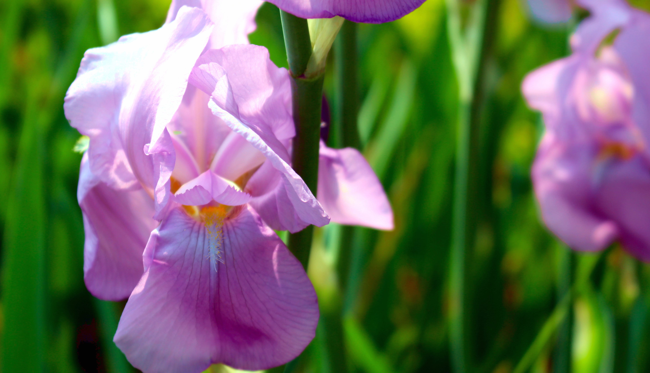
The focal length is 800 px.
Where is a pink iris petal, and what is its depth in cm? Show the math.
Position in the image: (136, 101)
Opposite edges: (109, 184), (183, 7)
Apparent span = sqrt((183 - 109)^2 + (184 - 7)^2) = 192 px
True span ≈ 6.2 cm
Depth = focal length * true span / apparent span = 800 * 6.2 / 192 = 25.8 cm
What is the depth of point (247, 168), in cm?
28.6
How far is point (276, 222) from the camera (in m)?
0.266
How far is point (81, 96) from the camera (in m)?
0.261
